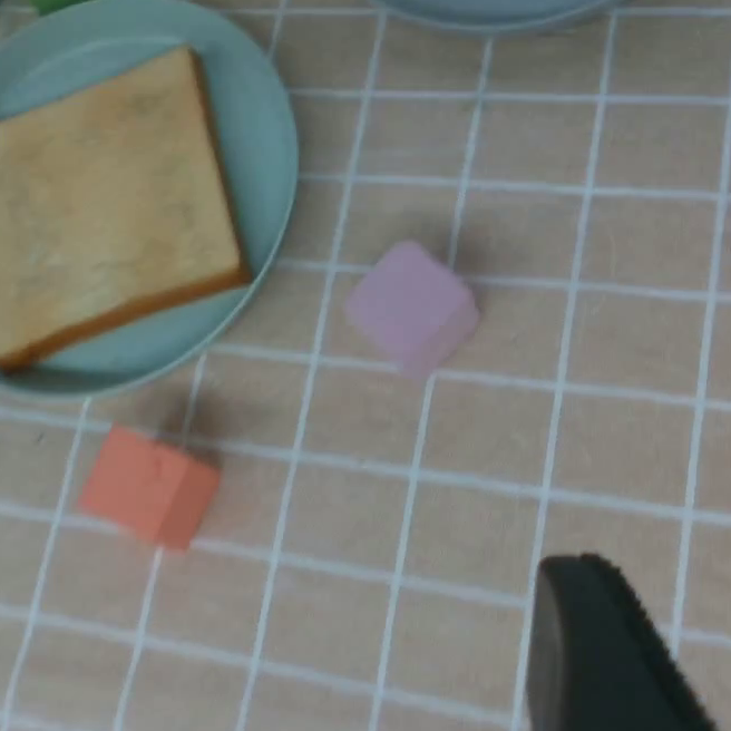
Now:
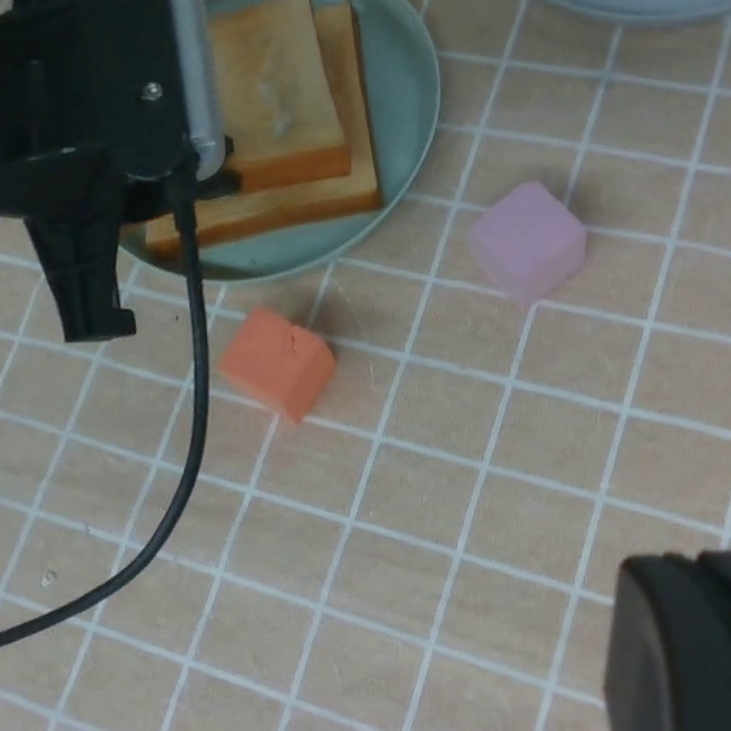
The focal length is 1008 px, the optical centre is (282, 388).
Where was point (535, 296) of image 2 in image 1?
[431, 367]
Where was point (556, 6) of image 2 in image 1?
[414, 22]
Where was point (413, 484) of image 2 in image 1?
[320, 608]
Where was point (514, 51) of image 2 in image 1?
[377, 80]
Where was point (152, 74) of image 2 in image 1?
moved
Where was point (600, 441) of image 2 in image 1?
[522, 534]
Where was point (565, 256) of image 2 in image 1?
[452, 327]
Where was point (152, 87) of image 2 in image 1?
moved
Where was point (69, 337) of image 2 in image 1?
moved
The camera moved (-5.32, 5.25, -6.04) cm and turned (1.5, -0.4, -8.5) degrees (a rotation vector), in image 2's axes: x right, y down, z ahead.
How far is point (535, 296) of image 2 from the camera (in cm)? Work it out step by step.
Same point in image 1: (431, 367)
Lens distortion: small
Corrected for the turn = (431, 367) rotated by (-1.5, 0.4, 8.5) degrees = (438, 416)
Disparity in y = 416 - 296 = 120 px
Pixels from centre = 416 - 388 = 28 px
Depth = (focal length · move down - pixels from centre · move ahead) / disparity = (1008 · 5.25 - 28 · (-6.04)) / 120 = (5292 - (-169.12)) / 120 = 5461.12 / 120 = 45.5 cm
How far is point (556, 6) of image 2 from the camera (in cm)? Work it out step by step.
Same point in image 1: (414, 22)
Lens distortion: small
Corrected for the turn = (414, 22) rotated by (-1.5, 0.4, 8.5) degrees = (470, 75)
Disparity in x = 470 - 556 = -86 px
Pixels from centre = 470 - 282 = 188 px
Depth = (focal length · move right - pixels from centre · move ahead) / disparity = (1008 · (-5.32) - 188 · (-6.04)) / (-86) = (-5362.56 - (-1135.52)) / (-86) = -4227.04 / (-86) = 49.2 cm
